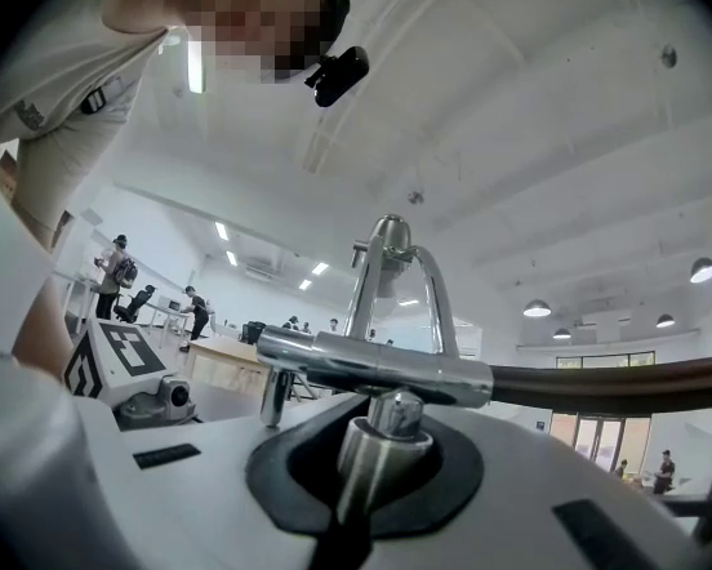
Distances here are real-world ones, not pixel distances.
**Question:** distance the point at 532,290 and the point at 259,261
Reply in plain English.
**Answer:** Around 8.90 m.

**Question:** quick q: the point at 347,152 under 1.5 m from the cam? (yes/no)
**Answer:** No.

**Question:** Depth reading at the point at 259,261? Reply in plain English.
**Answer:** Somewhere near 6.75 m.

